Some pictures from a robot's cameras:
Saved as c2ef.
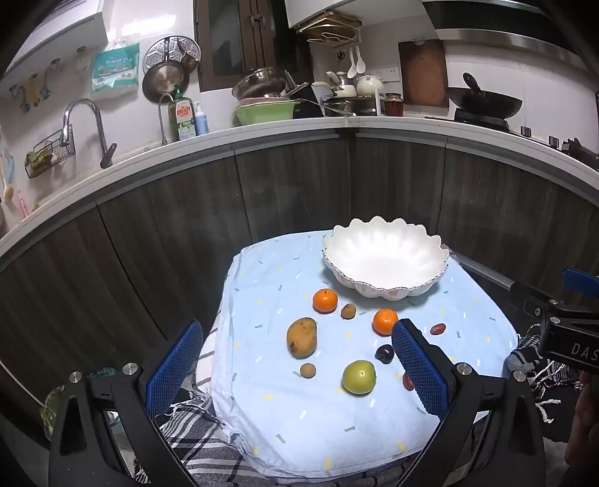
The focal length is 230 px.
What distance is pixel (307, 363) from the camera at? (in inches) 12.3 inches
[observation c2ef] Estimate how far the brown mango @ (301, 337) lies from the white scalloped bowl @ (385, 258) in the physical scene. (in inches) 12.2 inches
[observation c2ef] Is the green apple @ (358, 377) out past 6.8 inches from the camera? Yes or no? Yes
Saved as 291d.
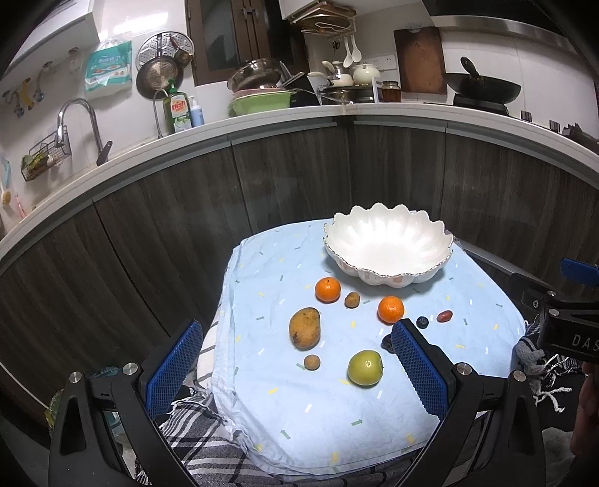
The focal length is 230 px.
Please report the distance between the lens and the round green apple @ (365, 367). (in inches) 9.8 inches
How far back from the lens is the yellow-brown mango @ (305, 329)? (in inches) 12.7 inches
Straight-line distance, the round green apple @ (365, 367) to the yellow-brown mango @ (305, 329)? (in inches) 4.2 inches
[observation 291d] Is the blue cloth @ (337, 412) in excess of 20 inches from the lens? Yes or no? No
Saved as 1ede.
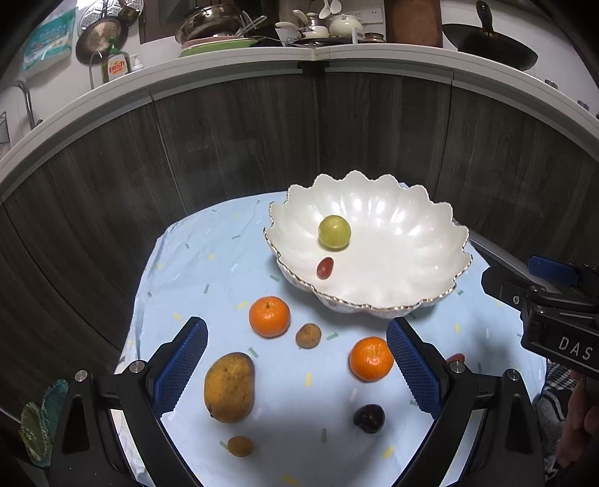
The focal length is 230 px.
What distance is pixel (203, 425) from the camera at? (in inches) 6.7 inches
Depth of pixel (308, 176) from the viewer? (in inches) 27.8 inches
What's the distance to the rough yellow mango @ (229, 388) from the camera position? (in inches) 6.9 inches
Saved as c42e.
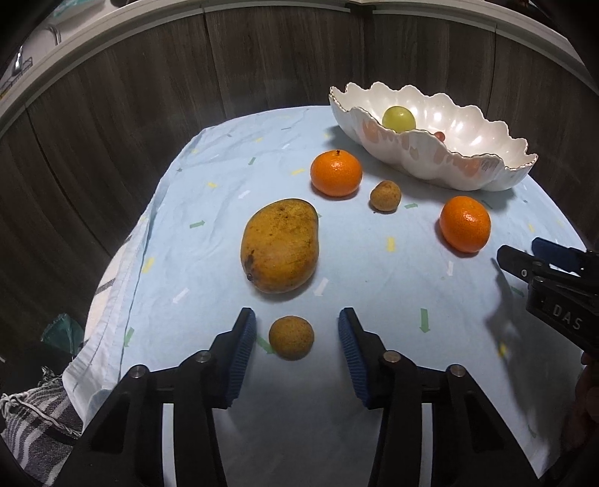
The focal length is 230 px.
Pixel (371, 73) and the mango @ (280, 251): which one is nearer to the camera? The mango @ (280, 251)
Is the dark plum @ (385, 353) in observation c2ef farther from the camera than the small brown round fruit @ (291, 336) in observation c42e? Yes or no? Yes
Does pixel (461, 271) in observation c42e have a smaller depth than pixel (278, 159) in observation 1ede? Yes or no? Yes
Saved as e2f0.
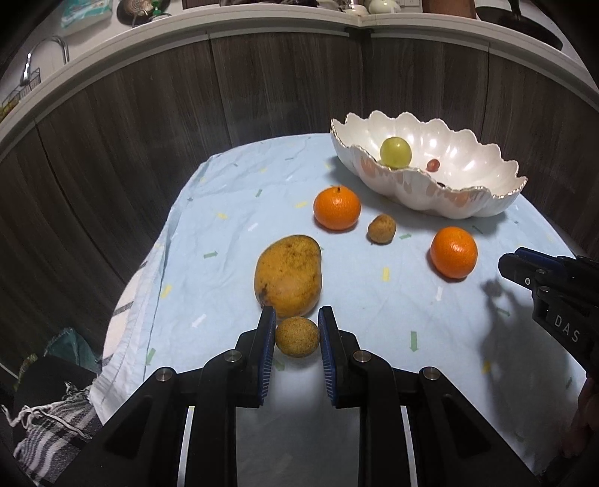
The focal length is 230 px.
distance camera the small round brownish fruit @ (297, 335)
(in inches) 4.0 inches
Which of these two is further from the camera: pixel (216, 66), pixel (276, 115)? Pixel (276, 115)
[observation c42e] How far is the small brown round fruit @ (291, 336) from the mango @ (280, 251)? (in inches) 1.7 inches
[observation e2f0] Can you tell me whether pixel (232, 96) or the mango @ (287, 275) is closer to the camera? The mango @ (287, 275)
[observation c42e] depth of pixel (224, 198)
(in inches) 8.2 inches
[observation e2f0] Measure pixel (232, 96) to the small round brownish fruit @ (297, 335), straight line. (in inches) 19.6 inches
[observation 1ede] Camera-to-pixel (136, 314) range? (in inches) 10.4 inches
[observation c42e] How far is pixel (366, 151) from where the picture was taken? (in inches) 10.0 inches
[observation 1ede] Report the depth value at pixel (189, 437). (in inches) 6.2 inches
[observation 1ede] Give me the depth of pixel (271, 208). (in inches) 12.5 inches
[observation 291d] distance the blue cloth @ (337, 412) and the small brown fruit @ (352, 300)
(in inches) 7.6 inches
